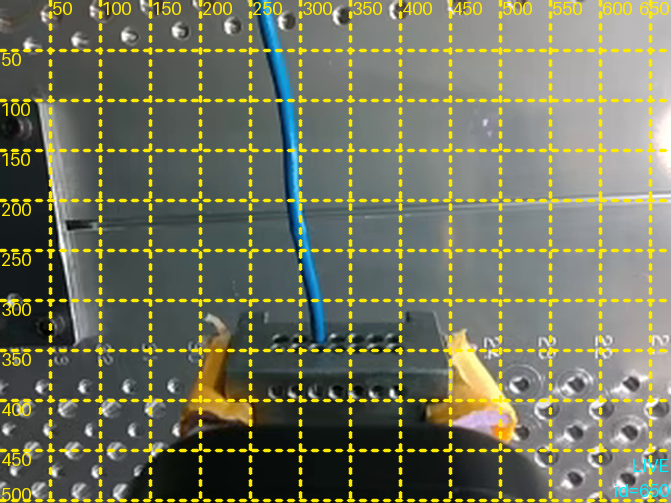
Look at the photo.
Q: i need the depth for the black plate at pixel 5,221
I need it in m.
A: About 0.256 m from the camera.
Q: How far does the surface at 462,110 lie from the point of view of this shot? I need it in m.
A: I'd say 0.228 m.
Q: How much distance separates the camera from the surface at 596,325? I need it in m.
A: Depth: 0.237 m.
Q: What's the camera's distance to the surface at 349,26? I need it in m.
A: 0.228 m from the camera.
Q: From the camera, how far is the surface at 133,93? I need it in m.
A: Approximately 0.242 m.
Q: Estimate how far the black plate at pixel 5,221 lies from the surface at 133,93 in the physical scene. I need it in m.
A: About 0.076 m apart.
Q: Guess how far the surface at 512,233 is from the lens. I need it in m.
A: 0.234 m, roughly.
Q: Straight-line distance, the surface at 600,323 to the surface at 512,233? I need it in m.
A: Straight line: 0.047 m.
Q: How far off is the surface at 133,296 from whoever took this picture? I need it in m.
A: It's roughly 0.259 m from the lens.
